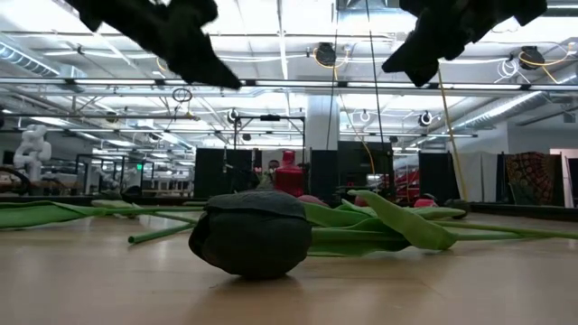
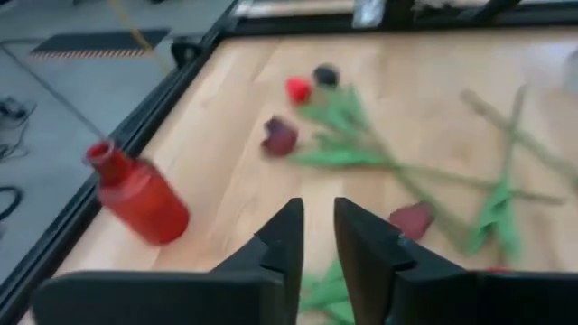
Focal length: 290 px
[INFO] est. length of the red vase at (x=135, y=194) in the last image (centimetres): 13
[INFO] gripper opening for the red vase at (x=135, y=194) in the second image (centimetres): 6
